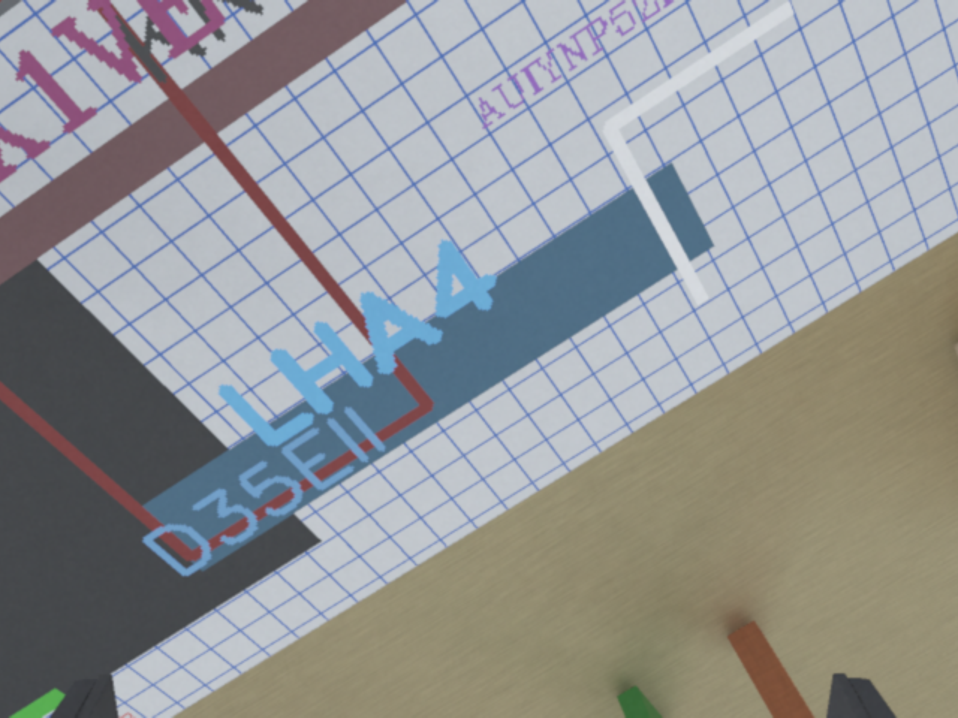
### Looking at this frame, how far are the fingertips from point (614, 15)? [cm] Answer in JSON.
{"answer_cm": 14.7}

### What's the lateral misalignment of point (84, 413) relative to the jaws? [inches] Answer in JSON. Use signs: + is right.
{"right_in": -3.5}

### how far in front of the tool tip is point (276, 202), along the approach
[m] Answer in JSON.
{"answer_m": 0.115}

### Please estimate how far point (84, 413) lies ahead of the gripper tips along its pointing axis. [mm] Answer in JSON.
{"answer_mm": 114}

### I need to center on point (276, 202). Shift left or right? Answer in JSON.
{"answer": "left"}

